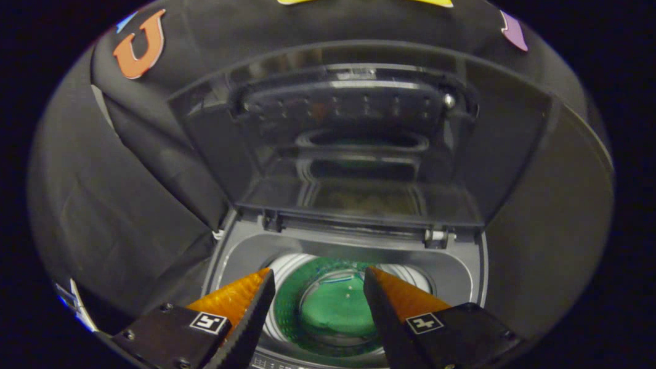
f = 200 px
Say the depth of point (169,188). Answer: 74.9 cm.
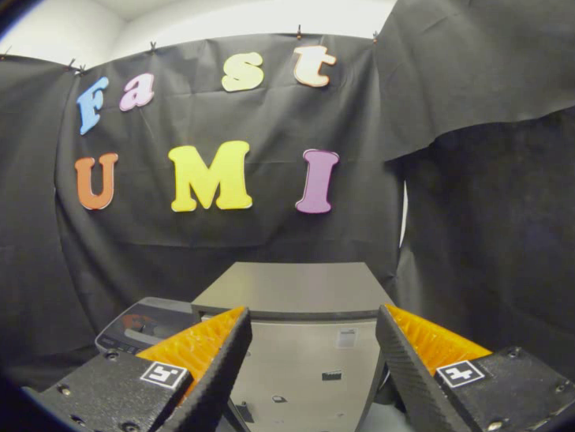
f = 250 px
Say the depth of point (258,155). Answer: 103.0 cm.
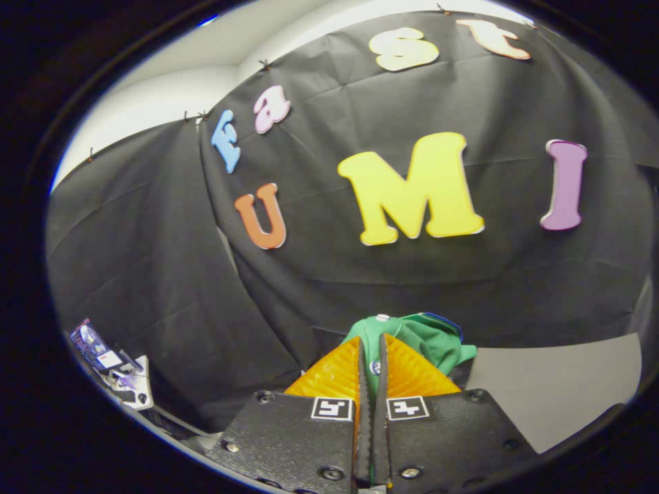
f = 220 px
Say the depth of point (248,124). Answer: 82.5 cm.
